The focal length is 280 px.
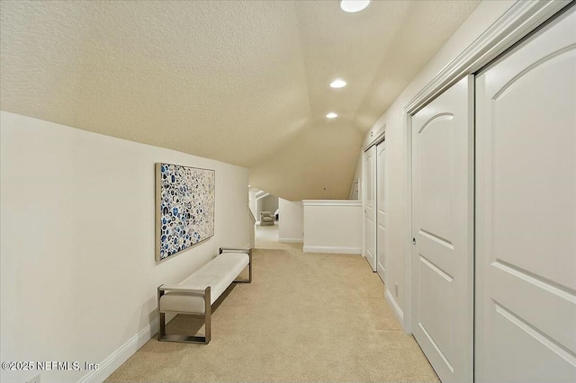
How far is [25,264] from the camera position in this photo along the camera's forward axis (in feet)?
4.32

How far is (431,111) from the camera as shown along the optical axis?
192 centimetres

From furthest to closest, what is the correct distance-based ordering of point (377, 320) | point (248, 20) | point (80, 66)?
point (377, 320)
point (248, 20)
point (80, 66)

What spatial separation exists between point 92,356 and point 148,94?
162 cm

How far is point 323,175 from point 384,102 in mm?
3324

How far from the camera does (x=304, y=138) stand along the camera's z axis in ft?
16.7

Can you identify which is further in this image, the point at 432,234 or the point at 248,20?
the point at 432,234

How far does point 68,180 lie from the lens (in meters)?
1.55

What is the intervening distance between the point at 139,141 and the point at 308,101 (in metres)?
1.94

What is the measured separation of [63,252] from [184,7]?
4.57 feet

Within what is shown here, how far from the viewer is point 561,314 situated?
3.04ft

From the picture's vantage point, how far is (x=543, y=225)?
1.00 m

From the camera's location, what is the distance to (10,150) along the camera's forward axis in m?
1.26

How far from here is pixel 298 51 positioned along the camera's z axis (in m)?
1.98

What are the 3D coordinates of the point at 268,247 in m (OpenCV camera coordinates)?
(-0.41, 1.20, 5.97)

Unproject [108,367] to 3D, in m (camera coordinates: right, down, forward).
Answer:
(-1.16, 1.13, 1.81)

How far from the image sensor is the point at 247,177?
5.43 metres

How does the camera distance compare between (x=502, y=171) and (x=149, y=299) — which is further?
(x=149, y=299)

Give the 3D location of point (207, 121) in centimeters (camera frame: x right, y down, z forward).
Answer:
(-71, -61, 246)

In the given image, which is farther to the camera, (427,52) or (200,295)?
(200,295)

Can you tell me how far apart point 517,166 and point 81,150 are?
7.19 ft

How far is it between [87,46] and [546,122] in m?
1.76

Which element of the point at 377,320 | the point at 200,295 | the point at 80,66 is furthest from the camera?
the point at 377,320
